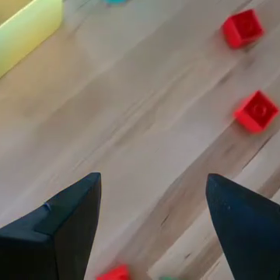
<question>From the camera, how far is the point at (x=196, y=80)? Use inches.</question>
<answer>11 inches</answer>
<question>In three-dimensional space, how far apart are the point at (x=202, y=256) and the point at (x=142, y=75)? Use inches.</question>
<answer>8 inches</answer>
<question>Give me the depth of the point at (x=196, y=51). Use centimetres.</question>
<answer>29 centimetres</answer>
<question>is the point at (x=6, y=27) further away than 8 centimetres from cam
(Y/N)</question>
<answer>Y</answer>
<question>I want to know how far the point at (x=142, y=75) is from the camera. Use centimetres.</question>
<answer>27 centimetres</answer>
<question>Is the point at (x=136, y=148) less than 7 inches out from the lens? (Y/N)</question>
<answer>N</answer>
